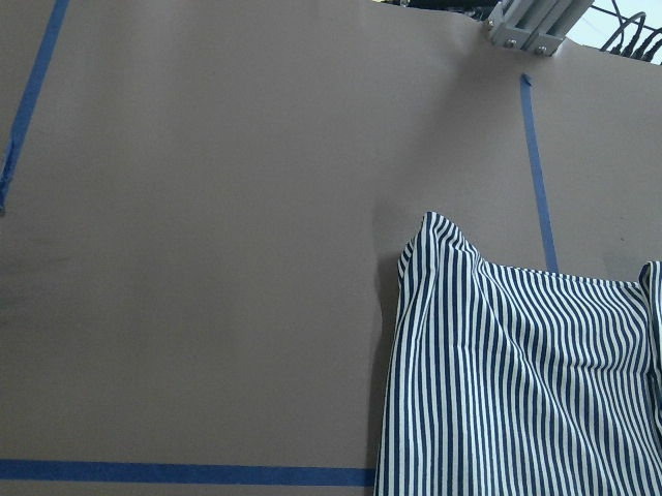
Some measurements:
Using depth, how far is the point at x=174, y=31 from the point at x=238, y=85?
7.0 cm
Say the depth of the point at x=477, y=92.
43.3 cm
Depth reading at the point at x=238, y=85?
38.0 cm
How far into the scene is the point at x=532, y=359, counting from the camera?
34.2 cm
The point at x=174, y=31 or the point at x=53, y=239: which one is nearer the camera?
the point at x=53, y=239
From the camera, how far is the point at x=264, y=339?
31.0 cm
How much distance separates the camera from the point at x=18, y=340?
27.9 cm
Let me check the distance from the point at x=53, y=239 to the point at x=477, y=92.
36.0 cm
